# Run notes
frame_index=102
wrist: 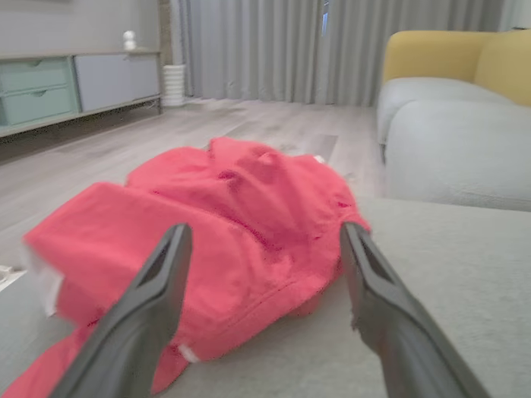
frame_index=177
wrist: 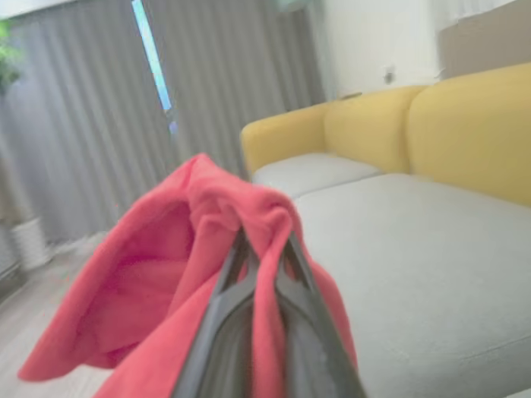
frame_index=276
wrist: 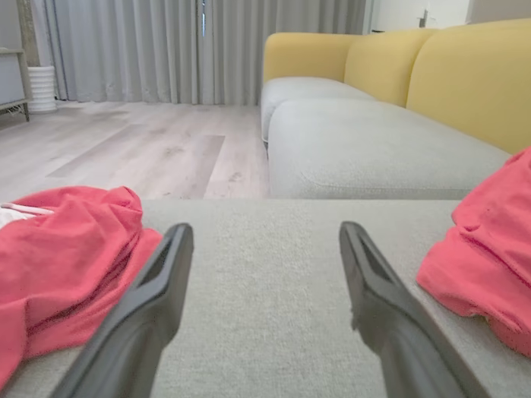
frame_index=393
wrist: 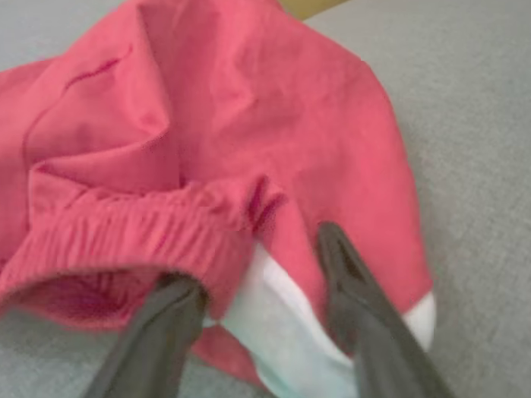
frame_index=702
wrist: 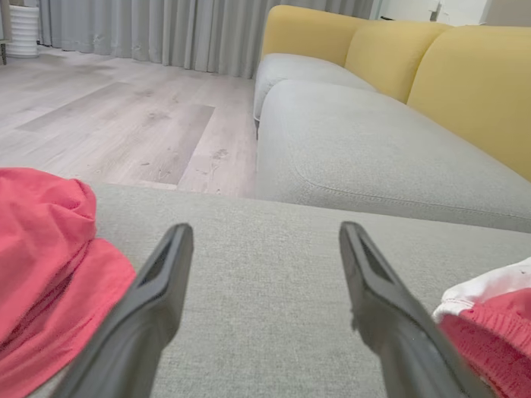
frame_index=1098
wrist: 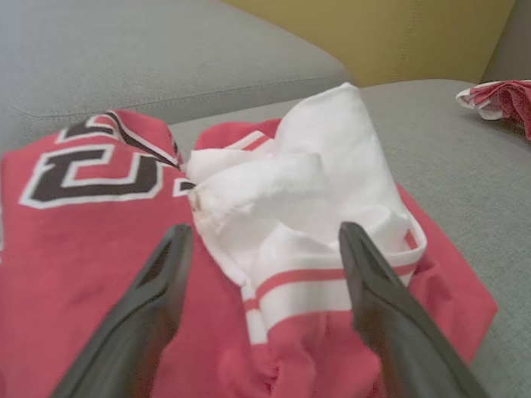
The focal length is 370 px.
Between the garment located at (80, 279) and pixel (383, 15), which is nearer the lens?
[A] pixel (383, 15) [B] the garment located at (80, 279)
B
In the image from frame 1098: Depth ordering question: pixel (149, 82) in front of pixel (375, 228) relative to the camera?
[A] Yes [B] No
B
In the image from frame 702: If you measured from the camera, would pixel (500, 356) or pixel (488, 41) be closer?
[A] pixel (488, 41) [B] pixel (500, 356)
B
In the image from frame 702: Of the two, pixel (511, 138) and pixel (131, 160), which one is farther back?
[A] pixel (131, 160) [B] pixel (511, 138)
A
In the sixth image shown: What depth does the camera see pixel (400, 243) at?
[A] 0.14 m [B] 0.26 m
A
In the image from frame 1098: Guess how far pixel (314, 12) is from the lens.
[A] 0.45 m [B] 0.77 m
B
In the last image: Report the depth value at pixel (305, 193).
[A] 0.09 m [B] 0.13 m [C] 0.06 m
B
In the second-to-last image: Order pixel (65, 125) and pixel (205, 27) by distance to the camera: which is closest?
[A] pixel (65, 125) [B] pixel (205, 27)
A
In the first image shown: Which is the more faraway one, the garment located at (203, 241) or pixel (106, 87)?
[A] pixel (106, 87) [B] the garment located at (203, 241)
A
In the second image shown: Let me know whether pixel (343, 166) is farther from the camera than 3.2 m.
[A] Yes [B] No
B
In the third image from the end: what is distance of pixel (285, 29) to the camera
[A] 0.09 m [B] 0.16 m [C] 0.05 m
B
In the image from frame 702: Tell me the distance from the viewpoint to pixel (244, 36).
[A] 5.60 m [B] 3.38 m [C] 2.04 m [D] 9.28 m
B
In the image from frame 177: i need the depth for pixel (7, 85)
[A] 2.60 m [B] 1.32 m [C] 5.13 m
A
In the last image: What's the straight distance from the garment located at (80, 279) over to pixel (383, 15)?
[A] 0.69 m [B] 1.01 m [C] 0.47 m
A
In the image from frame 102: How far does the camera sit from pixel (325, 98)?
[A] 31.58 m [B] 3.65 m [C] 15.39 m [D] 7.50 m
B
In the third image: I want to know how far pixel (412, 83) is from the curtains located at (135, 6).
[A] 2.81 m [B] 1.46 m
A
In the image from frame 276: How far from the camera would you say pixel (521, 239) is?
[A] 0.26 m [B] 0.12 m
A
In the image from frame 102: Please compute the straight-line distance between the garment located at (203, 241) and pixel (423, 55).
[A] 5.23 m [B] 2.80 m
B
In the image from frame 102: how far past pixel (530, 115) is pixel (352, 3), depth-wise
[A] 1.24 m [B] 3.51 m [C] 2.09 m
C
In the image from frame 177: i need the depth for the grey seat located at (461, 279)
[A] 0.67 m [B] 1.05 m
A
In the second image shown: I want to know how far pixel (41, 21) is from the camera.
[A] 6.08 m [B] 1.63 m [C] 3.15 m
C
